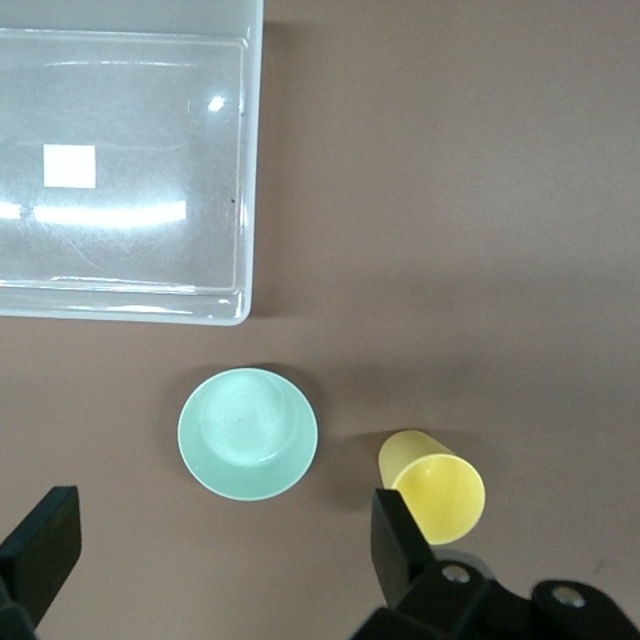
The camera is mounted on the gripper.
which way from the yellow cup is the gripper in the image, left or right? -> left
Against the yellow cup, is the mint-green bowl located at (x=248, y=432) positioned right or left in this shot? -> left
